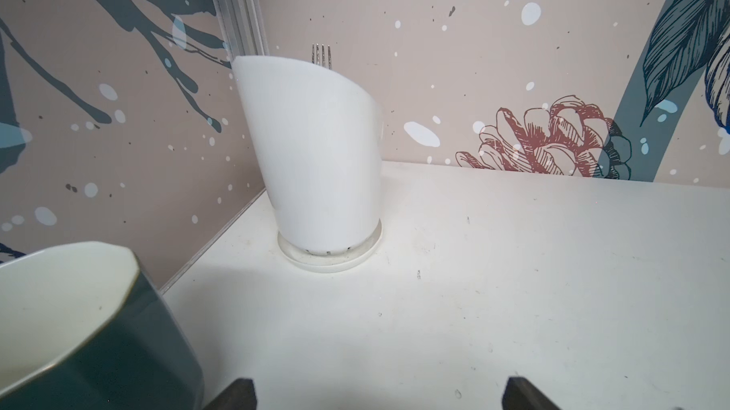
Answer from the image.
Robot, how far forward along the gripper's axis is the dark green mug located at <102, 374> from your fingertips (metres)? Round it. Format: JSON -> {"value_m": 0.01}
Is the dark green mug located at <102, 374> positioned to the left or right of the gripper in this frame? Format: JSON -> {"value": "left"}
